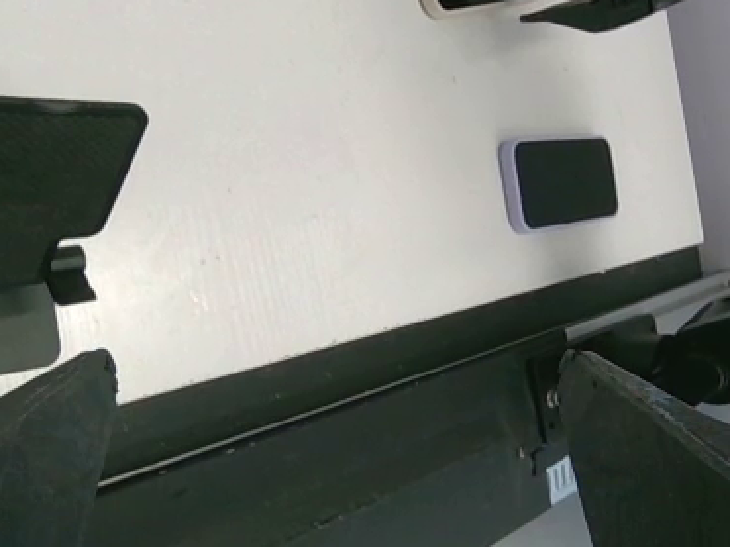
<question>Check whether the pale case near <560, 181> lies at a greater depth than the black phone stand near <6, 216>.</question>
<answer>yes</answer>
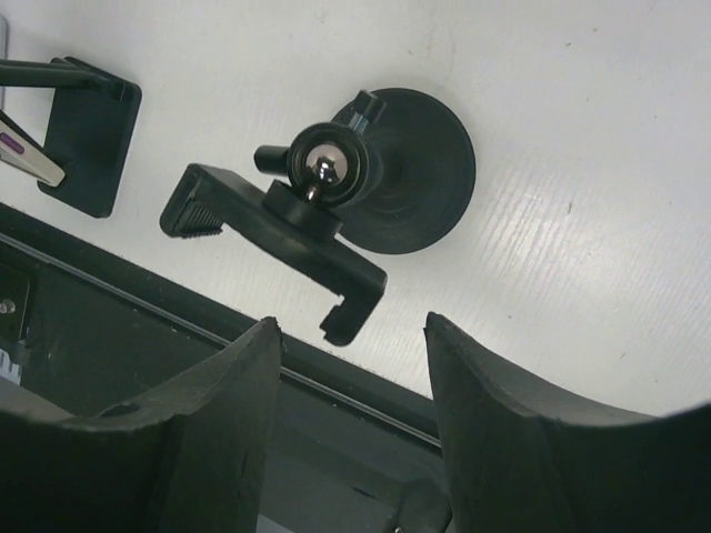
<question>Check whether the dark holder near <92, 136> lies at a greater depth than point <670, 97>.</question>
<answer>yes</answer>
